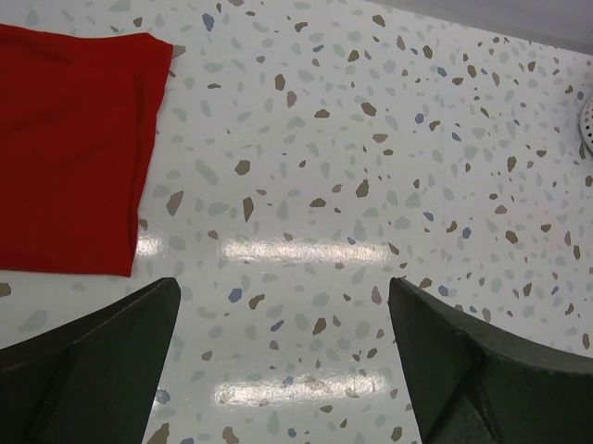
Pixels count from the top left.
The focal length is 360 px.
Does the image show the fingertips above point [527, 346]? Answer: yes
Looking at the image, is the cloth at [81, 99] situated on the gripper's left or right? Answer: left
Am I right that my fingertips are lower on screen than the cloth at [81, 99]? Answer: yes
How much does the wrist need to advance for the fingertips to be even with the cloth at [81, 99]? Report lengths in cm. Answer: 22.2
